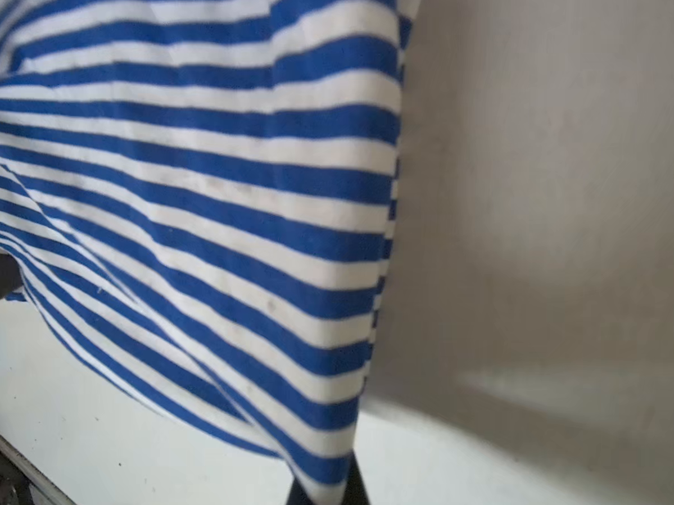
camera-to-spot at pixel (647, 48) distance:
6.7 cm
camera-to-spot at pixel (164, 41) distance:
7.9 cm
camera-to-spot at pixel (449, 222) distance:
8.8 cm
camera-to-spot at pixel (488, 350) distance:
9.3 cm
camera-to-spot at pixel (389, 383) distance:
10.9 cm
